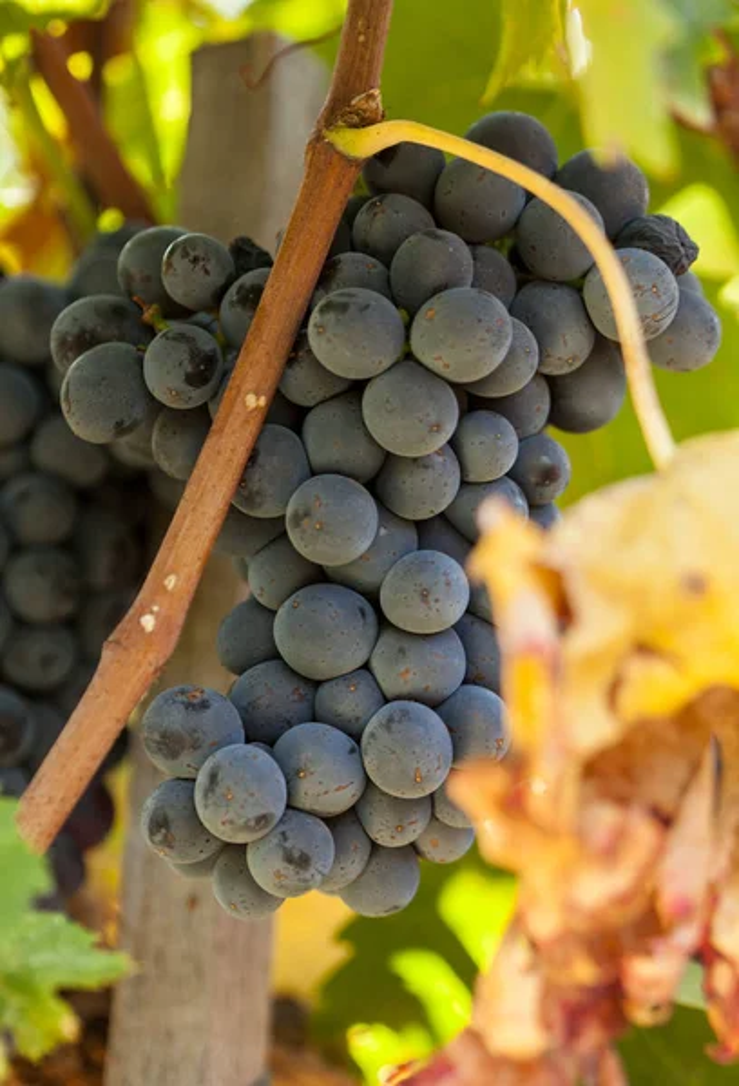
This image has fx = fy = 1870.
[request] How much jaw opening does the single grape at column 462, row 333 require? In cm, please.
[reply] 1.5 cm
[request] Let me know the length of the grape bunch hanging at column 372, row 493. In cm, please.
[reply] 12.7 cm
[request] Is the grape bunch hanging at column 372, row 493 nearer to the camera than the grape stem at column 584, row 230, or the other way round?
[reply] The grape stem
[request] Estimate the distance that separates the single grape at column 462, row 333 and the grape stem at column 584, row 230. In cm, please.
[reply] 4.5 cm
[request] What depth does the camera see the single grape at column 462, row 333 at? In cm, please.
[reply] 27.2 cm
